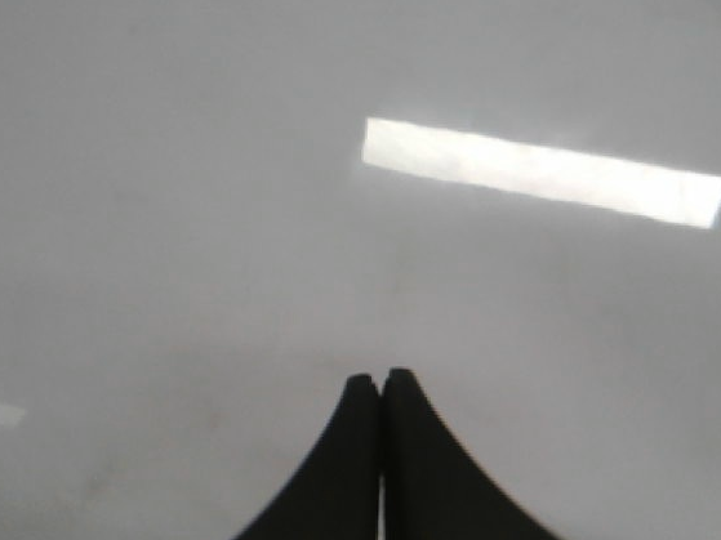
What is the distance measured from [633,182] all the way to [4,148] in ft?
0.794

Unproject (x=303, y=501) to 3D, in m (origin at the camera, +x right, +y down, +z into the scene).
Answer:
(-0.007, 0.027, 0.076)

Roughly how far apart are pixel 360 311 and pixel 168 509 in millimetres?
88

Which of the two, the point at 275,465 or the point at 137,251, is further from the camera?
the point at 137,251

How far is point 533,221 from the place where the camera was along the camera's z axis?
0.220 meters

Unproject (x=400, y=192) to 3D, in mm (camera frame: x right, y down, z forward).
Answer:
(15, -28, 230)

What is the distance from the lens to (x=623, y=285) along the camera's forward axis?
0.209 metres

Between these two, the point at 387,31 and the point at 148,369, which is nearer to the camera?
the point at 148,369

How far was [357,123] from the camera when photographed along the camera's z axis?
0.242 metres

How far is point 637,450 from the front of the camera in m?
0.193

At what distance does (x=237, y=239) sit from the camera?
0.765ft

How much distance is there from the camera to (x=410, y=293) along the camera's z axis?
0.218 metres

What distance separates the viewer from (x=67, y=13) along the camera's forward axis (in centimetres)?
27.6

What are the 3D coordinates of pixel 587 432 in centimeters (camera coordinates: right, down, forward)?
(7.0, 5.0, 19.7)

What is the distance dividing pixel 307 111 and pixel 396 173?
45mm

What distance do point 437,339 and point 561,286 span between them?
45 millimetres

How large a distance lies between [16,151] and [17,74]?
37mm

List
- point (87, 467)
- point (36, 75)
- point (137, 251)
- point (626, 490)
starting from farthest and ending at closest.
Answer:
point (36, 75), point (137, 251), point (87, 467), point (626, 490)

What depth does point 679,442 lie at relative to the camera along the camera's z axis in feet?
0.631

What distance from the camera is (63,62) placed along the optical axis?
0.268m

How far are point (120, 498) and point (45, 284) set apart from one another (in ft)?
0.271

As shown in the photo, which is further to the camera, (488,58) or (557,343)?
(488,58)

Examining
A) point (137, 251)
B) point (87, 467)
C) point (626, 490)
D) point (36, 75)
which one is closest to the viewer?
point (626, 490)
